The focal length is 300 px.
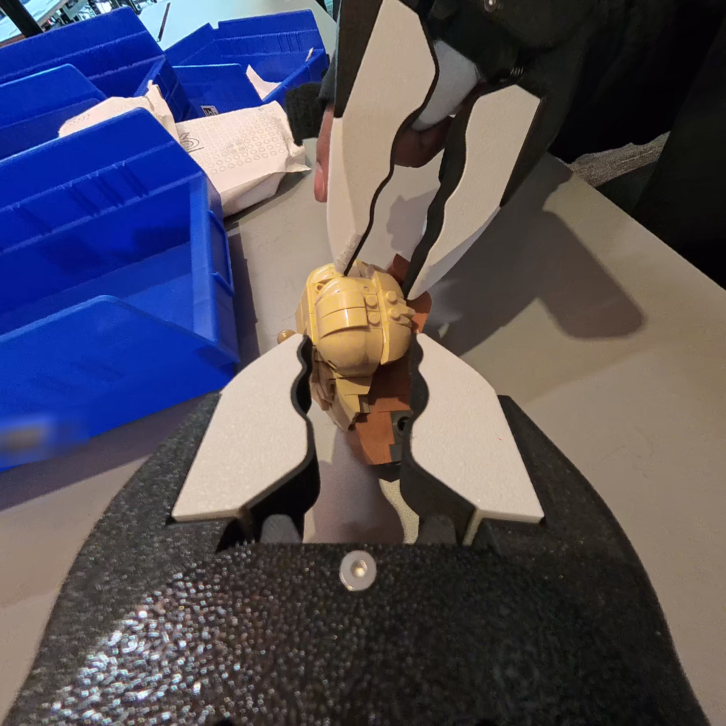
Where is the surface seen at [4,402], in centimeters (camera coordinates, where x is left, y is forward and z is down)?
(18.1, 15.4, 2.0)

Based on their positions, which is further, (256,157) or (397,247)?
(256,157)

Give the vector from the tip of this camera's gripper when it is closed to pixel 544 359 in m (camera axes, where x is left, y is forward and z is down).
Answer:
(-0.109, 0.038, 0.008)

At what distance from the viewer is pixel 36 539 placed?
0.616 feet

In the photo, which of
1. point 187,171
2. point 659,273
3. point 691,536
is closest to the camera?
point 691,536

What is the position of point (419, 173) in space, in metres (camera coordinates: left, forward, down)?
(-0.055, 0.296, -0.184)

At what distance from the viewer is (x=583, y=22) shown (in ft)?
0.38

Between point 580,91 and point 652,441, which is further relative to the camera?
point 580,91

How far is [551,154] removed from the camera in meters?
0.28

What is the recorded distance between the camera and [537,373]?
17.8cm

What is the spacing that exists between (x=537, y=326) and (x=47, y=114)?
1.778ft

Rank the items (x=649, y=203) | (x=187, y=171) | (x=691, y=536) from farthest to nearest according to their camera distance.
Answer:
(x=187, y=171) → (x=649, y=203) → (x=691, y=536)

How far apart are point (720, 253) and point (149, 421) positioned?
0.39 metres

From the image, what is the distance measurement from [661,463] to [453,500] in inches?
5.86

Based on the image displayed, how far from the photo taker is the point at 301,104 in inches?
6.10

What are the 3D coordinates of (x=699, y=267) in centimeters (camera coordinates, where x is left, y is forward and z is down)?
(-22.4, 20.2, -6.3)

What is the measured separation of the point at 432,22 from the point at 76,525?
0.31 meters

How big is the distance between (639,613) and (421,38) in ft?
0.55

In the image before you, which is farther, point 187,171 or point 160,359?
point 187,171

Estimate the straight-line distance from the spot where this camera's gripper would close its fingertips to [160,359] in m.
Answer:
0.11

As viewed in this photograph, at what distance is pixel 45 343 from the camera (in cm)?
13.0

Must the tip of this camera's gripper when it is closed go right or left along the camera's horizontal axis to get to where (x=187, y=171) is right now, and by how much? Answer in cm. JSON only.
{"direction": "left", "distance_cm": 15.2}

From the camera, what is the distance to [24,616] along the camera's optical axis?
0.548 feet

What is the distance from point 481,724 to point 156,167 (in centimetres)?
35.7

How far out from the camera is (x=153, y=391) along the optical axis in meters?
0.19

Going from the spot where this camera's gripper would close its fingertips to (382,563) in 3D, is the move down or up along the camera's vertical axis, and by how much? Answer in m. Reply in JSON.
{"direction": "down", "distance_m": 0.043}

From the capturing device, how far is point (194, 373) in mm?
188
